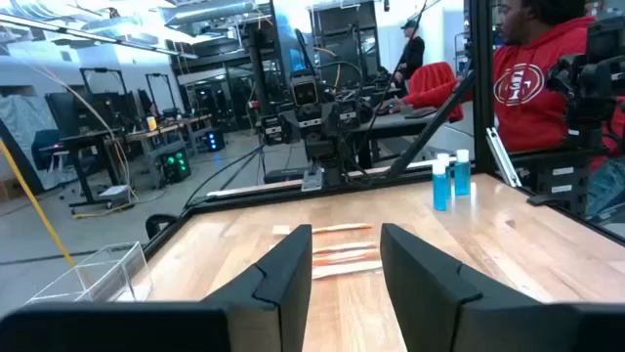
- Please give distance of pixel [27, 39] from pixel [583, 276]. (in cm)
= 633.7
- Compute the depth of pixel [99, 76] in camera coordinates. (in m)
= 4.646
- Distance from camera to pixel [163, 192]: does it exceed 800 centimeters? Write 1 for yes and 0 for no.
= 0
